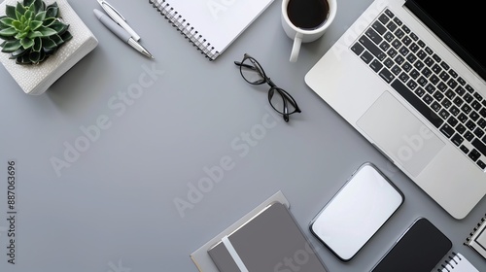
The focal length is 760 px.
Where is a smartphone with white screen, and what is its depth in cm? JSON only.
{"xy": [357, 212], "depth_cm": 120.6}
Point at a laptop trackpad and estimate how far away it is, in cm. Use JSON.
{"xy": [399, 134], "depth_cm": 121.1}
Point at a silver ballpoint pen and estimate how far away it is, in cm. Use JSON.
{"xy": [121, 32], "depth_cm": 121.8}
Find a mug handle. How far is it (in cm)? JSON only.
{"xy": [295, 47], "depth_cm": 117.1}
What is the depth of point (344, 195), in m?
1.209
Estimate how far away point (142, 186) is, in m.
1.222
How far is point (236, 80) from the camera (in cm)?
123.0
